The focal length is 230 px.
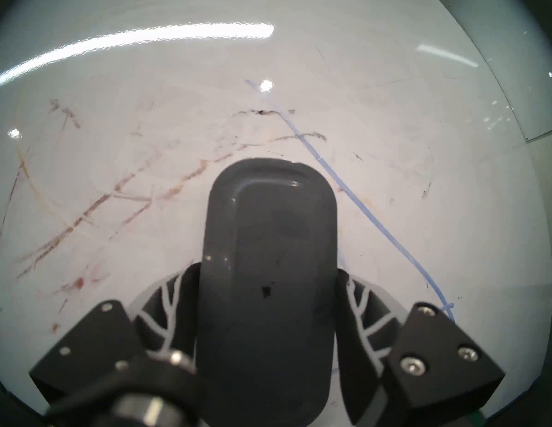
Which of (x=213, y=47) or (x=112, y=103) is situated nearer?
(x=112, y=103)

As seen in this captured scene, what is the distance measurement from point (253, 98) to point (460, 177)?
0.212 meters

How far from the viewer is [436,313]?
7.1cm

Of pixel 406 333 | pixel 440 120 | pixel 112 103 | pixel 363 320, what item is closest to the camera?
pixel 406 333

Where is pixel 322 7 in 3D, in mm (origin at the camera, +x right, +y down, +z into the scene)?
(47, -200, 186)

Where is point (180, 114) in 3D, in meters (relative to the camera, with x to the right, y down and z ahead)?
(-0.054, -0.056, 0.120)

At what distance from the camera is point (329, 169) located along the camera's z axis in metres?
0.148

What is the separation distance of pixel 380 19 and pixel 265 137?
0.775 ft

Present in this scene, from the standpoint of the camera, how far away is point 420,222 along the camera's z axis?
0.169m

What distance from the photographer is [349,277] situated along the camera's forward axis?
102 millimetres

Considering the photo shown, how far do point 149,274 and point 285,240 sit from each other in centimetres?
6.6

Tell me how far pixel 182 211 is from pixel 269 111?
83 mm

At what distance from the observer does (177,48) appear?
127mm

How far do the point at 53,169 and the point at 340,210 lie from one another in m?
0.164

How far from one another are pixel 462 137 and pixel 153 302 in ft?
1.040

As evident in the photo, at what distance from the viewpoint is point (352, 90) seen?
6.77 inches

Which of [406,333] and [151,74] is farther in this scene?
[151,74]

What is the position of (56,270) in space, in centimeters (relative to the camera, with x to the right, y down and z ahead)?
(-10.2, 2.7, 8.4)

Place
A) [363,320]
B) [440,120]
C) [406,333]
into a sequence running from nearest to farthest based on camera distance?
[406,333] → [363,320] → [440,120]

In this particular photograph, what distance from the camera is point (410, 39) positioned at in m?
0.233

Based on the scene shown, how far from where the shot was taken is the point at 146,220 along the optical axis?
10.4 cm

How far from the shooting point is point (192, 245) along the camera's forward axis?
109 millimetres
